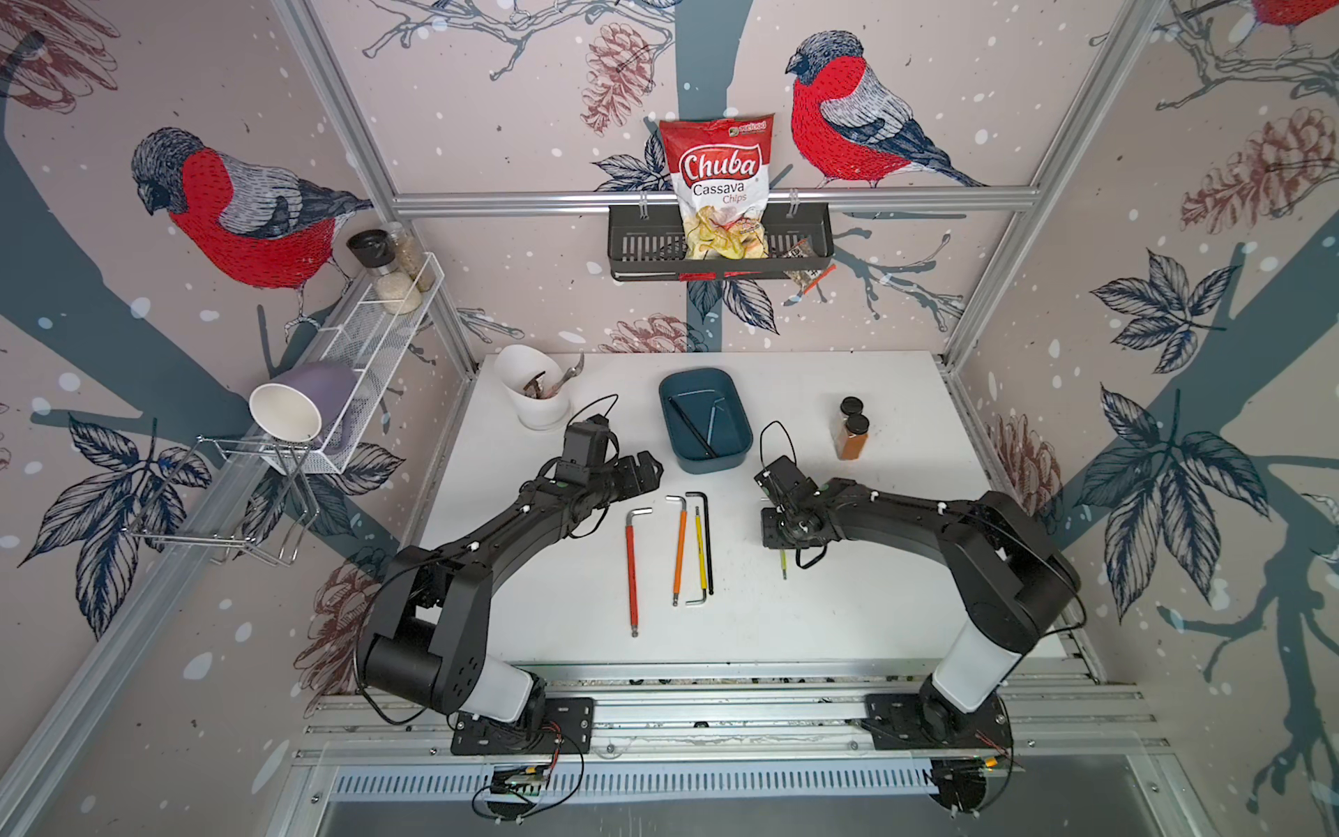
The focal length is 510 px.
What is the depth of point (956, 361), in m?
1.248
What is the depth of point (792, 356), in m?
1.260
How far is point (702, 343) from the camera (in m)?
1.257
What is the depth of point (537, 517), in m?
0.593
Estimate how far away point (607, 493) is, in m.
0.778
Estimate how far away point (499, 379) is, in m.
0.989
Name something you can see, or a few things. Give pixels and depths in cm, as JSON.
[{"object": "red handled hex key", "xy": [629, 526], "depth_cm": 95.7}, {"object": "orange handled hex key", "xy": [682, 543], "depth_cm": 93.4}, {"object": "blue handled hex key", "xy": [710, 427], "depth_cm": 109.9}, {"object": "large black hex key", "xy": [709, 552], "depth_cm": 92.2}, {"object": "yellow handled hex key", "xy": [698, 521], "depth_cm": 96.3}, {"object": "thin black hex key", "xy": [708, 449], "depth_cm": 106.2}]
